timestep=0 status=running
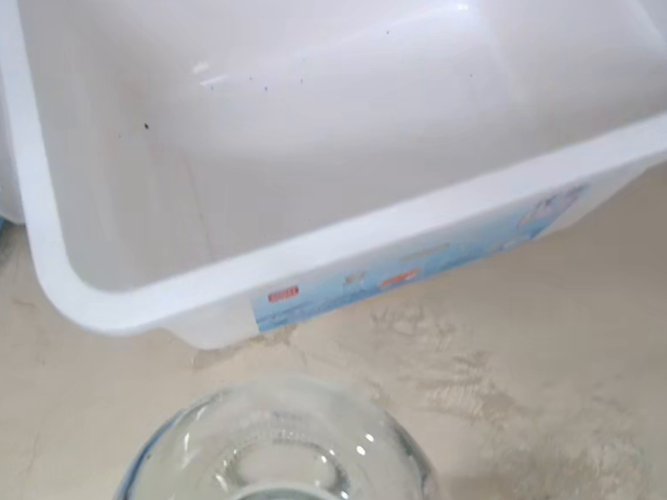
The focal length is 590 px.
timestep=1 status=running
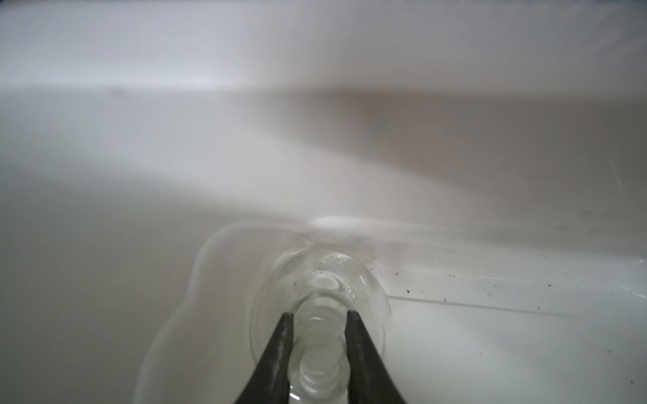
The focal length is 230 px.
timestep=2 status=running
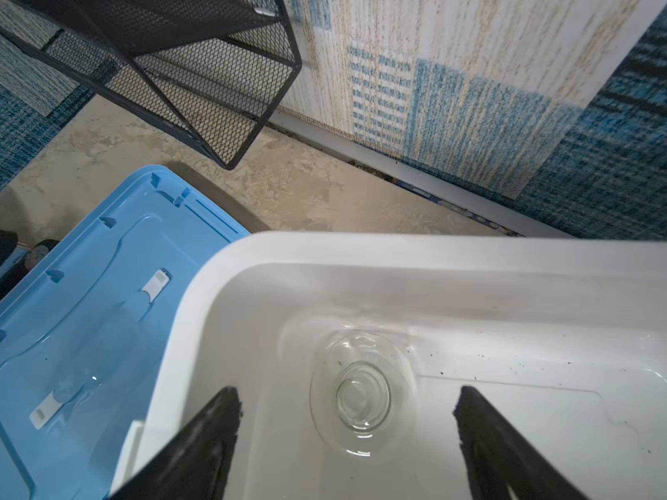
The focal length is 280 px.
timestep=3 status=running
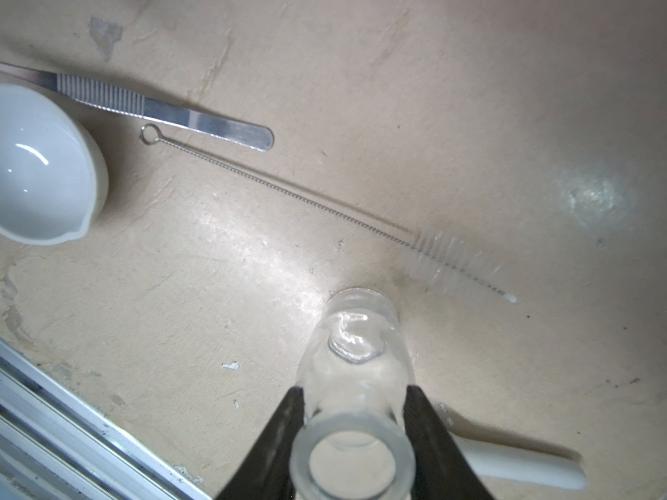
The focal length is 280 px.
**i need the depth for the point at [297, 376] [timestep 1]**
about 8.0 centimeters

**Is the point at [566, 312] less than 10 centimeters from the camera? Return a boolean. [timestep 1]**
false

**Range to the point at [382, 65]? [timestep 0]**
about 44.6 centimeters

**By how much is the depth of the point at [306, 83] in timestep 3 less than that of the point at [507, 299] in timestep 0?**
26.1 centimeters

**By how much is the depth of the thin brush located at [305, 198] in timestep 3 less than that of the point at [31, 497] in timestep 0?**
20.0 centimeters

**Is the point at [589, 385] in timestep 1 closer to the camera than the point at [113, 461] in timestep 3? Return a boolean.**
true

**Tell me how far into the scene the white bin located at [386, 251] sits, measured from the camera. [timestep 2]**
about 10.3 centimeters

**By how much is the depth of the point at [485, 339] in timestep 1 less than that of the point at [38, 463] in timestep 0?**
18.3 centimeters

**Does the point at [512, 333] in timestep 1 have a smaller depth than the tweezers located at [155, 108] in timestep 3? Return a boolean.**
false

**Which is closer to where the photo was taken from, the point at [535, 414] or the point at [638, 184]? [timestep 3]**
the point at [638, 184]

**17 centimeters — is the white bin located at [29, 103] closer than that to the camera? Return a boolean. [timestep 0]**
false

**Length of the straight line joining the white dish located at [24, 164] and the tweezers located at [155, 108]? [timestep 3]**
about 7.4 centimeters

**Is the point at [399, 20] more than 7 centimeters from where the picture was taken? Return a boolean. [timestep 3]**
true

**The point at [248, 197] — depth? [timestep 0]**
about 40.6 centimeters

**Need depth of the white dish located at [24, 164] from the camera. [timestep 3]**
about 15.2 centimeters

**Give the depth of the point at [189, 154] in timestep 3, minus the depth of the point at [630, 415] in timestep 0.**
-22.6 centimeters

